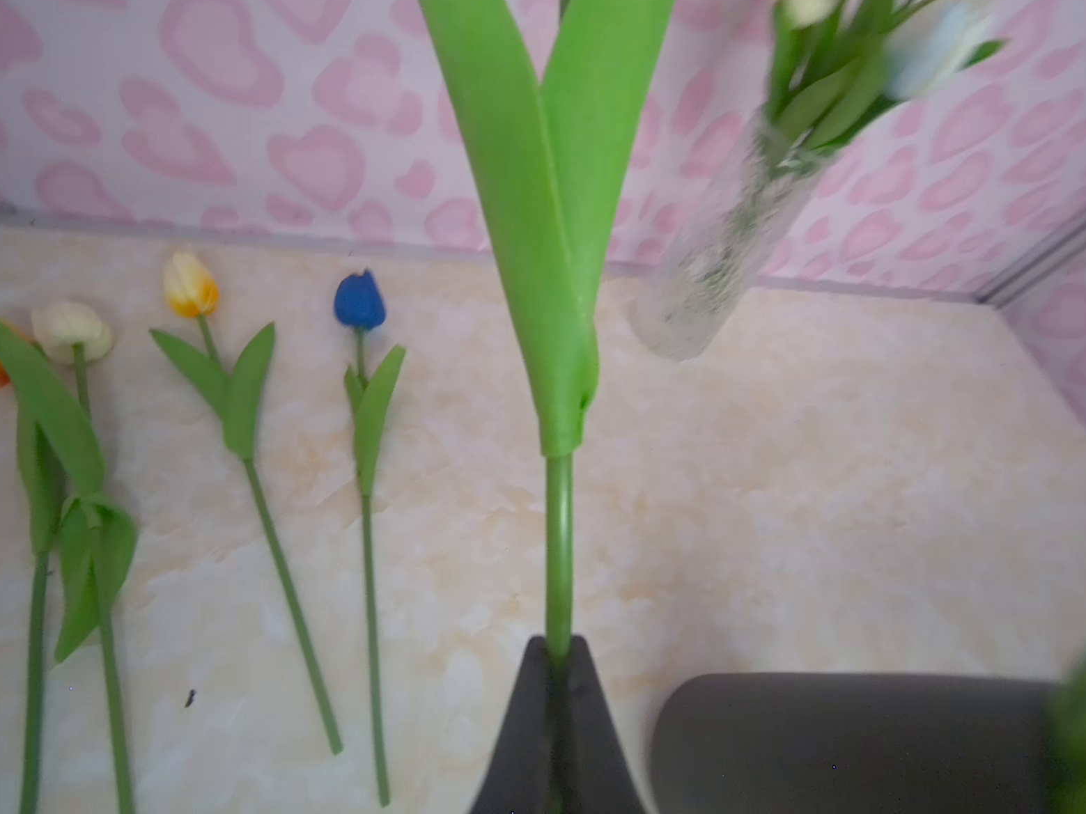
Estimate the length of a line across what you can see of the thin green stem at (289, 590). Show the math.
Physical span ≈ 17.4 cm
Edge pixels: (249, 459), (339, 753)
Span in pixels = √((339 - 249)² + (753 - 459)²) = 307 px
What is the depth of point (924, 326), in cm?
60.1
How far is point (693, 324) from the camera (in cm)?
43.2
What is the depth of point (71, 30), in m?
0.298
